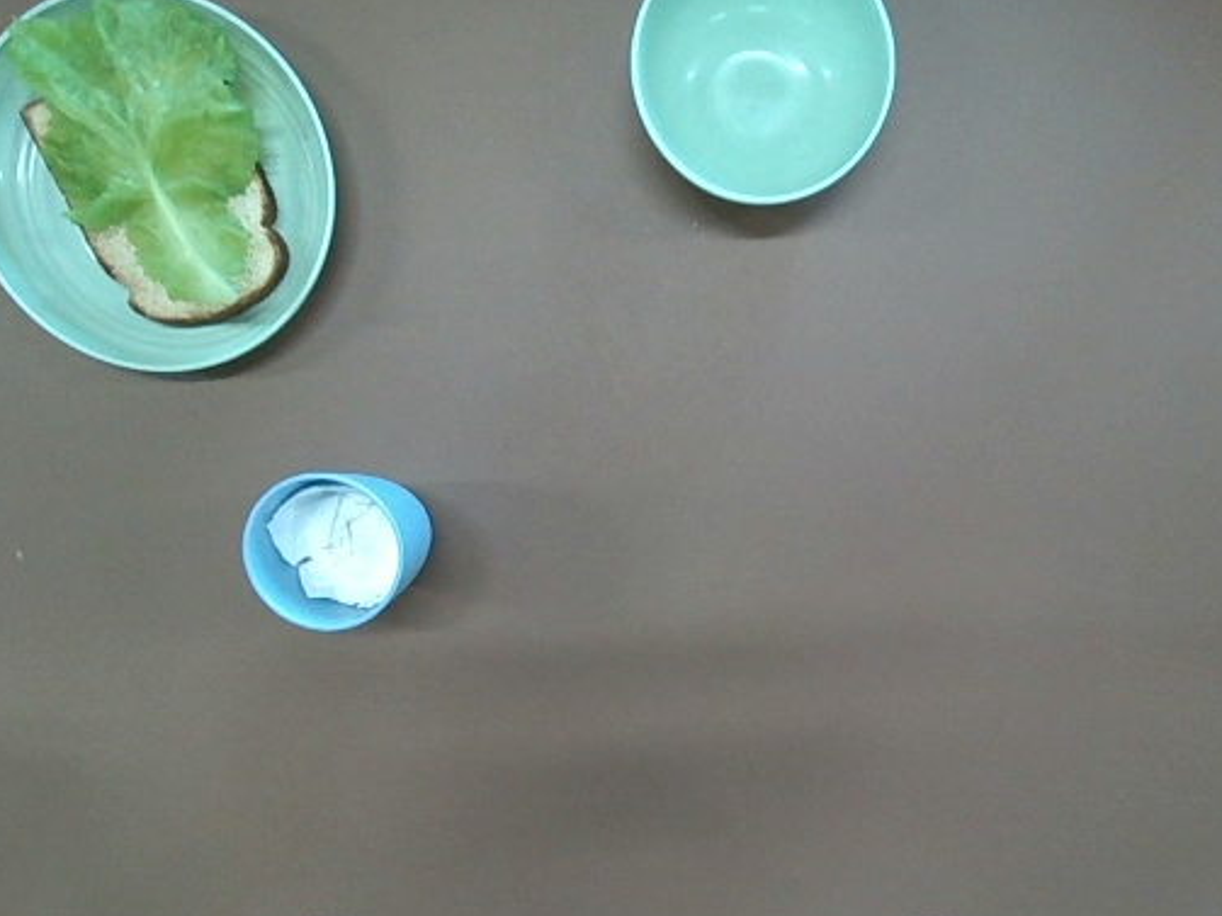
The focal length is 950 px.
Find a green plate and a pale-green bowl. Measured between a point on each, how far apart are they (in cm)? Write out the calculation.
Green plate: pixel (27, 244), depth ≈ 52.3 cm
Pale-green bowl: pixel (764, 88), depth ≈ 51.9 cm
Difference in the image plane ≈ 42.1 cm
Depth difference = 52.3 - 51.9 = 0.4 cm
Distance = sqrt(difference in the image plane^2 + depth difference^2) = sqrt(42.1^2 + 0.4^2) = 42.1 cm
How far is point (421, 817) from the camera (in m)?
0.600
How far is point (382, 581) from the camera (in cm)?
50.9
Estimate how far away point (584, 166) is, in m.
0.534
